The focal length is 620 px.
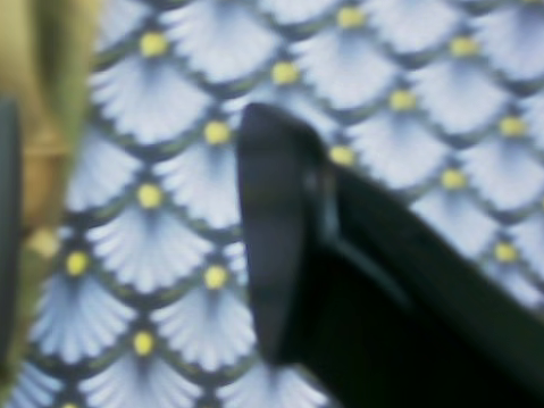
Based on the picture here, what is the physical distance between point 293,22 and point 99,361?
0.351 feet

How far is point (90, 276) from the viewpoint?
156 millimetres

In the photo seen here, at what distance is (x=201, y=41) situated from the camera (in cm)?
16.6

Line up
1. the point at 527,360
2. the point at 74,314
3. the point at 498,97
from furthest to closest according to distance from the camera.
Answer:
the point at 498,97 > the point at 74,314 > the point at 527,360

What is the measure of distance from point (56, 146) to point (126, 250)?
33mm

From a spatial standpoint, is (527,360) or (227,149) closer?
(527,360)

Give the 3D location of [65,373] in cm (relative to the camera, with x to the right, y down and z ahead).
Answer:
(-5.3, 4.4, 15.5)

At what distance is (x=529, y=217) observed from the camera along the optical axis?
224mm

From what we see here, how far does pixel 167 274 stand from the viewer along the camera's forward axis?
16.6 centimetres

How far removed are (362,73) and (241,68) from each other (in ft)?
0.126

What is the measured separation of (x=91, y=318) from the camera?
0.157 metres

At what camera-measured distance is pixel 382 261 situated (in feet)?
0.259

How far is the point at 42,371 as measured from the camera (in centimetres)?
15.2

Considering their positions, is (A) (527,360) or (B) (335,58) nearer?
(A) (527,360)

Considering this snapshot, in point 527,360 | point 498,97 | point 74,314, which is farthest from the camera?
point 498,97

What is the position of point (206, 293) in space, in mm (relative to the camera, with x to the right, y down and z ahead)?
(-19, 25, 172)

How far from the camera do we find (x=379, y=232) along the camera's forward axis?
0.269 ft

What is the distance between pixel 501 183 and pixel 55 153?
14.2cm

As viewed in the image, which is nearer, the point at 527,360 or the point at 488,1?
the point at 527,360

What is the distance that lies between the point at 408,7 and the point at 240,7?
0.178 ft

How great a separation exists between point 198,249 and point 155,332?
0.025m

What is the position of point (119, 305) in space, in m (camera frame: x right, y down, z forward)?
(-0.040, 0.027, 0.161)

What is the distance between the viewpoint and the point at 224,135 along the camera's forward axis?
0.171 m
